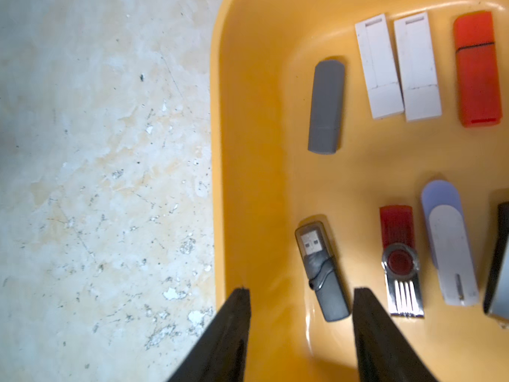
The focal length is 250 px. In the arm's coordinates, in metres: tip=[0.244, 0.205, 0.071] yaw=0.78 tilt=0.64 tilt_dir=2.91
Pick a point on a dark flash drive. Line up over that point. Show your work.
Dark flash drive: pixel (323, 270)
Where the gripper would land: (328, 257)
Error right in the picture ≈ -0.003 m
Error up in the picture ≈ -0.007 m
Picture right, in the arm's axes = (cos(yaw), sin(yaw)) = (cos(0.78), sin(0.78)) = (0.711, 0.703)
Picture up, in the arm's axes = (-sin(yaw), cos(yaw)) = (-0.703, 0.711)
Move = error right × picture right + error up × picture up = -0.003 × (0.711, 0.703) + (-0.007) × (-0.703, 0.711) = (0.003, -0.007) m
Goal = tip + move = (0.244, 0.205) + (0.003, -0.007) = (0.247, 0.198) m
Distance to move = √(0.003² + (-0.007)²) = 0.008 m
Lined up before the move (within 0.02 m)? 0.008 < 0.02, so yes
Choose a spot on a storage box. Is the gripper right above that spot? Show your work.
Storage box: pixel (229, 134)
Where the gripper would land: (328, 257)
Error right in the picture ≈ -0.037 m
Error up in the picture ≈ 0.063 m
Picture right, in the arm's axes = (cos(yaw), sin(yaw)) = (cos(0.78), sin(0.78)) = (0.711, 0.703)
Picture up, in the arm's axes = (-sin(yaw), cos(yaw)) = (-0.703, 0.711)
Move = error right × picture right + error up × picture up = -0.037 × (0.711, 0.703) + 0.063 × (-0.703, 0.711) = (-0.071, 0.019) m
Goal = tip + move = (0.244, 0.205) + (-0.071, 0.019) = (0.173, 0.224) m
Distance to move = √((-0.071)² + 0.019²) = 0.073 m
Lined up (within 0.02 m)? 0.073 ≥ 0.02, so no
